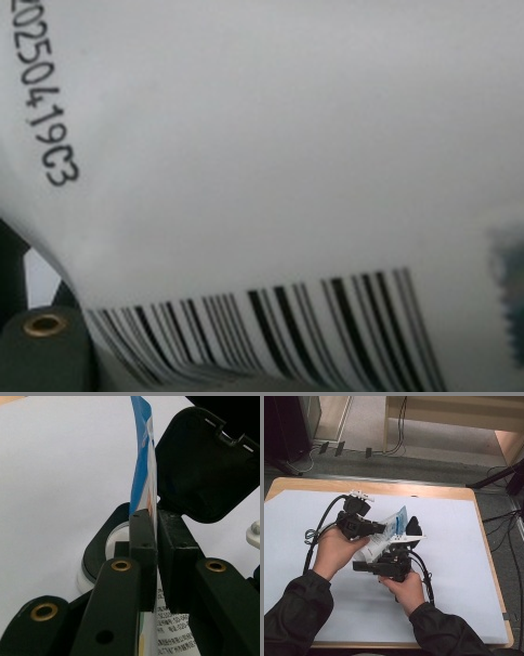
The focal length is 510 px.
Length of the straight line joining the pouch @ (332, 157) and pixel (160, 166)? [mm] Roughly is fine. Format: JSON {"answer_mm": 18}
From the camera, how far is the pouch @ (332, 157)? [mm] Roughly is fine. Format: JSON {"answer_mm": 50}
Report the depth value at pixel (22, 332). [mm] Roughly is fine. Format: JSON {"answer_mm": 73}
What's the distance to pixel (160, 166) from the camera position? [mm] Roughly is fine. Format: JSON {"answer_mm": 54}
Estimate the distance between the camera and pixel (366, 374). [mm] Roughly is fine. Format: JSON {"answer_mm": 57}
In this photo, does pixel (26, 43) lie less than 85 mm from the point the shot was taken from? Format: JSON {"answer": true}
